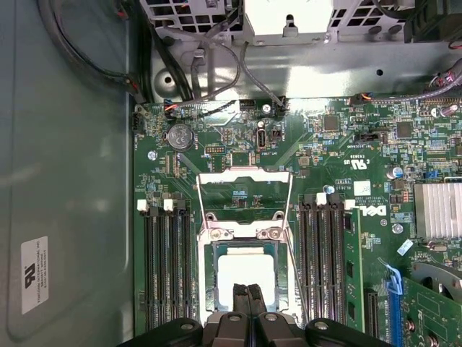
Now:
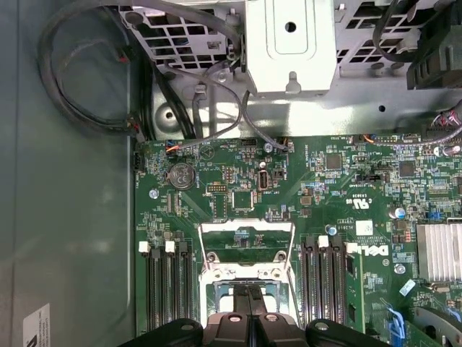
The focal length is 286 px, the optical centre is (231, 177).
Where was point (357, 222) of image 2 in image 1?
[355, 182]
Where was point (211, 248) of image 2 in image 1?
[209, 209]
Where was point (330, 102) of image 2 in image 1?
[328, 66]
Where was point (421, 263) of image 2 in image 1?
[419, 223]
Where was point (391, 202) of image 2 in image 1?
[389, 162]
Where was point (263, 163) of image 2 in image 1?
[261, 123]
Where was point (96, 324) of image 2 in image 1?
[94, 274]
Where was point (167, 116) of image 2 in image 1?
[166, 81]
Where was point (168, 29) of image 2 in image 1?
out of view
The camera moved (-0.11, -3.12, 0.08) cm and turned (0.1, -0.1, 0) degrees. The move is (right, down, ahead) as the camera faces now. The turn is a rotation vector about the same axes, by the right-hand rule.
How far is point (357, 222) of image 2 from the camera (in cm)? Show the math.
Match in image 1: (355, 182)
Lens distortion: small
Corrected for the turn = (355, 182) rotated by (-0.1, 0.1, 0) degrees = (356, 183)
Shift in y = 183 - 222 = -39 px
Pixels from centre = 183 - 177 = 6 px
Depth = (focal length · move down - pixels from centre · move ahead) / shift = (286 · (-3.12) - 6 · 0.08) / (-39) = (-892.32 - 0.48) / (-39) = -892.8 / (-39) = 22.9 cm
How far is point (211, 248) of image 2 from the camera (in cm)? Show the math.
Match in image 1: (209, 209)
Lens distortion: small
Corrected for the turn = (209, 209) rotated by (-0.1, 0.1, 0) degrees = (209, 210)
Shift in y = 210 - 248 = -38 px
Pixels from centre = 210 - 177 = 33 px
Depth = (focal length · move down - pixels from centre · move ahead) / shift = (286 · (-3.12) - 33 · 0.08) / (-38) = (-892.32 - 2.64) / (-38) = -894.96 / (-38) = 23.6 cm
